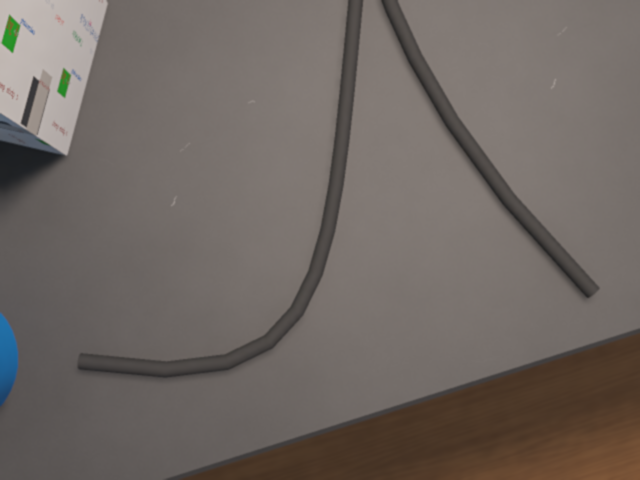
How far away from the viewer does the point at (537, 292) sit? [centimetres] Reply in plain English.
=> 32.8 cm from the camera.
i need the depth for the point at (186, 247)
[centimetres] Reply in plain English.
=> Looks like 33.0 cm.
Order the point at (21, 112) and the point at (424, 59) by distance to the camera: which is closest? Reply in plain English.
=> The closer one is the point at (21, 112).
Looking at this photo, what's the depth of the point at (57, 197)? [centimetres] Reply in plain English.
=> About 33.2 cm.
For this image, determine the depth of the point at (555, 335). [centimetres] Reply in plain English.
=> The camera is 32.7 cm from the point at (555, 335).
